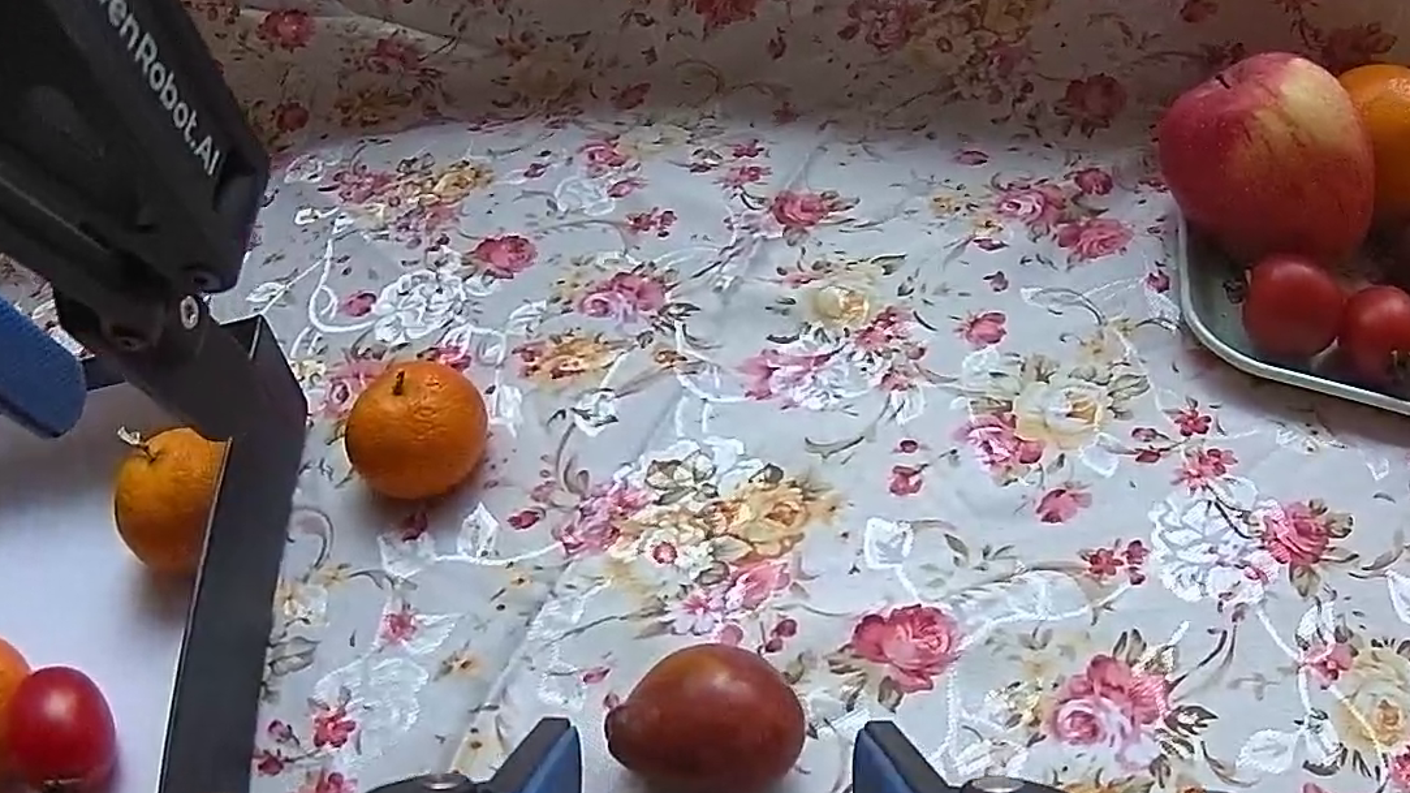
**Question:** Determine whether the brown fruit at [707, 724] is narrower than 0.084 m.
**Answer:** Yep.

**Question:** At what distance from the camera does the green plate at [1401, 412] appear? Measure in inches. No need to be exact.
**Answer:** 10 in.

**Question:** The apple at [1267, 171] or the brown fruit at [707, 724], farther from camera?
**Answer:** The apple.

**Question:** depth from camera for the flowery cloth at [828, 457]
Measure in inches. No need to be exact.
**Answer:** 11 in.

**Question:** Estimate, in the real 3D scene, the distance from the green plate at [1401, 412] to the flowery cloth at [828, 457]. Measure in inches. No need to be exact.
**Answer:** 7 in.

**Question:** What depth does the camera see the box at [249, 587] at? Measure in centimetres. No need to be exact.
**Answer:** 24 cm.

